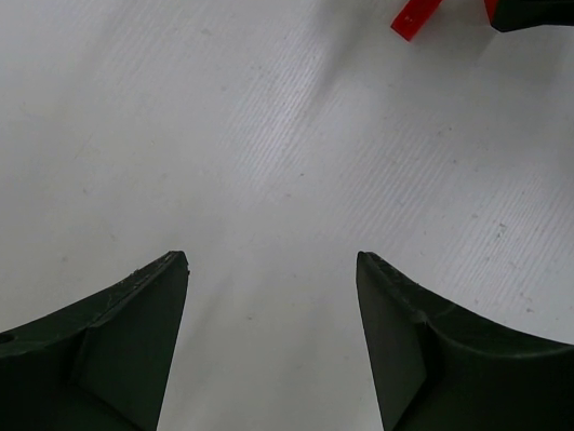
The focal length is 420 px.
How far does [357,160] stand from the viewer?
269 millimetres

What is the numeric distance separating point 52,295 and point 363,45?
0.25 metres

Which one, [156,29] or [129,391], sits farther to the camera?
[156,29]

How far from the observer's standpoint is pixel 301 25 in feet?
0.88

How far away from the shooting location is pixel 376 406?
0.27 metres

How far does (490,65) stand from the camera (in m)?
0.27

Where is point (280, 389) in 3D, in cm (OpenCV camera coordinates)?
(-0.4, 11.1, 26.9)

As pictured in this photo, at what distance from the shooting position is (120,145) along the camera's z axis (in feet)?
0.87

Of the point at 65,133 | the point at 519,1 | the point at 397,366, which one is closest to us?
the point at 397,366

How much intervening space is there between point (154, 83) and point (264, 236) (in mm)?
119

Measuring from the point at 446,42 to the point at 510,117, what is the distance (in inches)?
2.48

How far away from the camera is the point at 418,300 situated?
3.79 inches

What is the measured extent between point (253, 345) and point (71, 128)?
18.0 cm

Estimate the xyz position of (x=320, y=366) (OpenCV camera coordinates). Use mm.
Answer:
(21, 96, 269)

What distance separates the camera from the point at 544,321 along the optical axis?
10.69 inches

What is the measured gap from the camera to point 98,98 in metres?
0.27

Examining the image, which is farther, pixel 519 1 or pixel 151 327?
pixel 519 1

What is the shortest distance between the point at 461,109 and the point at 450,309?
213 millimetres

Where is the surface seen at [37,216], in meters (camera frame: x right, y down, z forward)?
(-0.159, 0.001, 0.266)

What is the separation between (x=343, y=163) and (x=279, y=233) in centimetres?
6.0

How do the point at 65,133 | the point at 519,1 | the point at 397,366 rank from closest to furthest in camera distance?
the point at 397,366
the point at 519,1
the point at 65,133

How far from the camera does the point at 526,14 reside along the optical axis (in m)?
0.23

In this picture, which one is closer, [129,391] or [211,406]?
[129,391]
